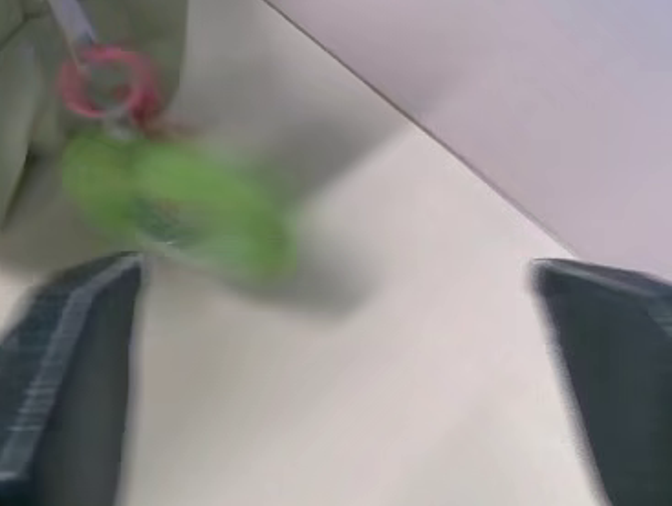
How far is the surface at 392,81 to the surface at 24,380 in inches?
about 9.3 inches
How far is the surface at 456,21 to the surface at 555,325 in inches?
about 9.1 inches
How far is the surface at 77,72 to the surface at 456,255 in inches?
about 5.2 inches
